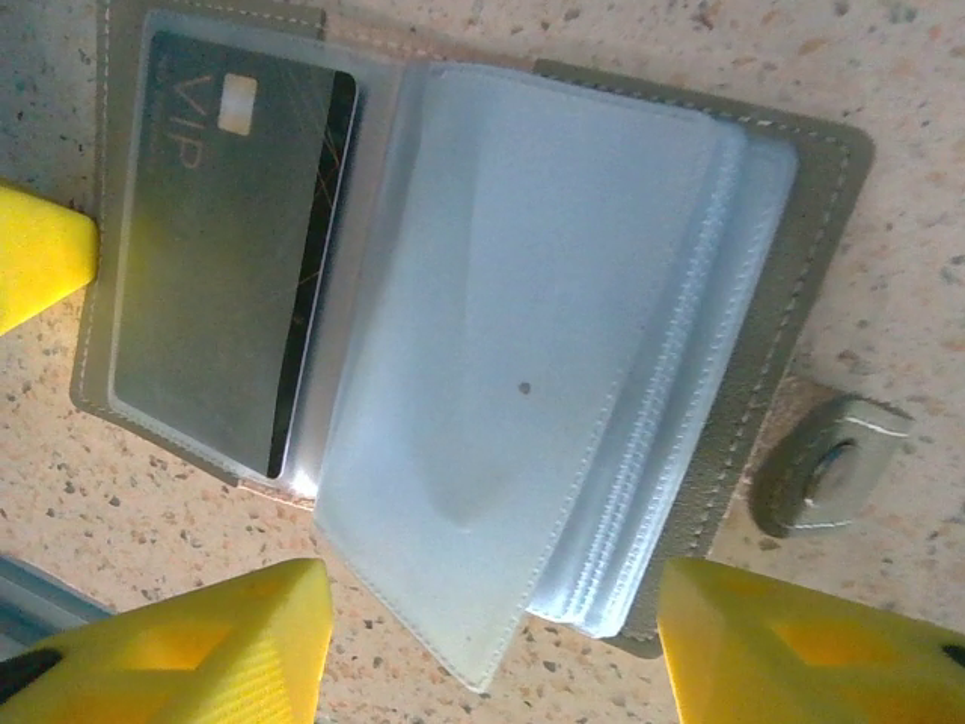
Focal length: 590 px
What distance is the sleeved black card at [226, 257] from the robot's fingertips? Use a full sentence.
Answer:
Distance from the claw tips to the sleeved black card at [226, 257] is estimated at 8.7 cm.
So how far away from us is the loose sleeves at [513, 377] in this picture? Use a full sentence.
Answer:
The loose sleeves at [513, 377] have a depth from the camera of 10.7 cm.
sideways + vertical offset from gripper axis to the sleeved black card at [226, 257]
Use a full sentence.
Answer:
The in-plane displacement from the gripper axis to the sleeved black card at [226, 257] amounts to 5.6 cm to the left and 3.8 cm up.
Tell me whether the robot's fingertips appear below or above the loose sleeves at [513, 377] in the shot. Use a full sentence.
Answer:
In the shot, the robot's fingertips are below the loose sleeves at [513, 377].
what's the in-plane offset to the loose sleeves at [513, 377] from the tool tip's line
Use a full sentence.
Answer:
The sideways and vertical offset from the gripper's axis to the loose sleeves at [513, 377] is 0.4 cm to the right and 2.3 cm up.
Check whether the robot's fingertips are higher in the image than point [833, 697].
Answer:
Yes.
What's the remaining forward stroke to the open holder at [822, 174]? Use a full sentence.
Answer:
The approach-axis offset between the TCP and the open holder at [822, 174] is 3.5 cm.
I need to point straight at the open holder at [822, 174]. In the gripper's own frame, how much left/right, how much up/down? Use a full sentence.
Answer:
In the gripper frame, pointing the fingers straight at the open holder at [822, 174] calls for a shift of 5.5 cm to the right and 5.8 cm up.
